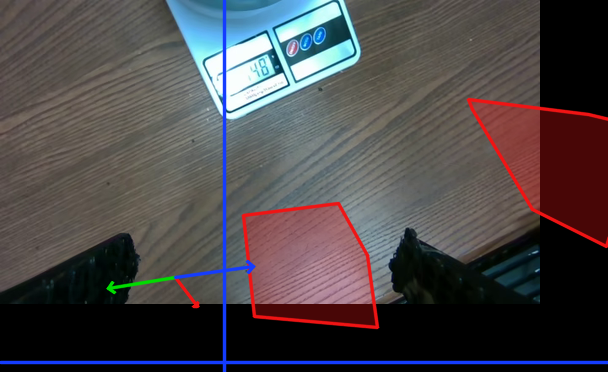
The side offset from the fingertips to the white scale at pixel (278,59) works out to 8 mm to the right.
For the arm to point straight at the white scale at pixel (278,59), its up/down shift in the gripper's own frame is 37 mm up.
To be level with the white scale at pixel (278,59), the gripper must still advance 206 mm.
